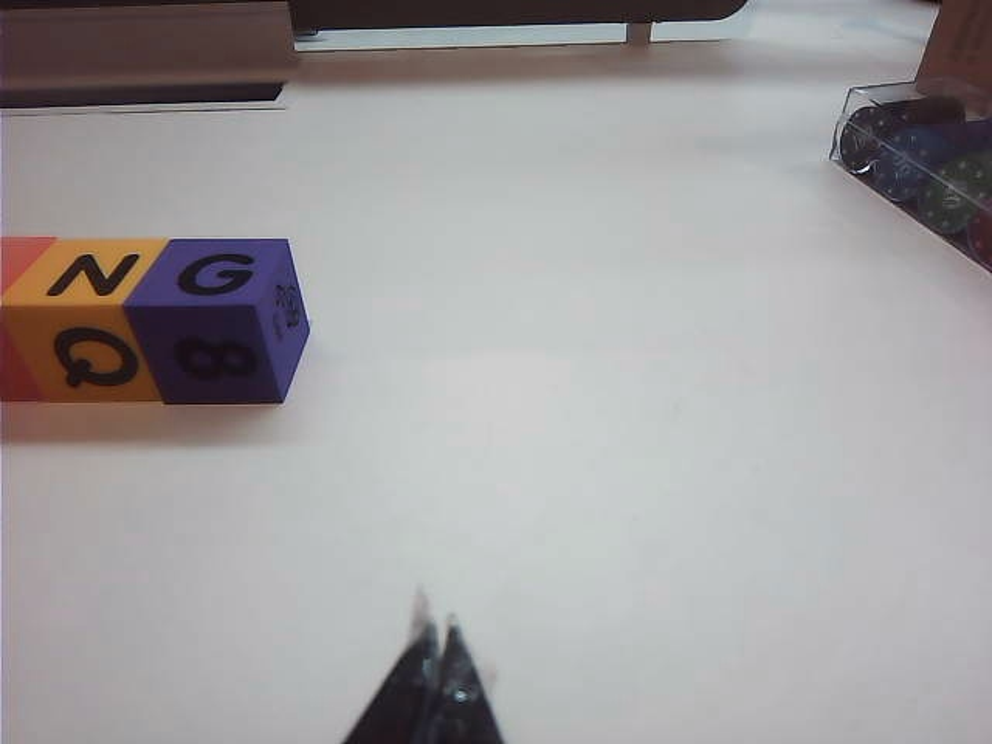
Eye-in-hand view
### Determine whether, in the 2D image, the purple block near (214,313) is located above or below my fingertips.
Above.

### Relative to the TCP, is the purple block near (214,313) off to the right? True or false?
False

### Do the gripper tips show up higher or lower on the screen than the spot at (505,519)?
Lower.

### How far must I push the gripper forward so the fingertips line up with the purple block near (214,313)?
Roughly 177 millimeters.

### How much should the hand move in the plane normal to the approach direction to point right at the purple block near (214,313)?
106 millimeters to the left and 41 millimeters down.

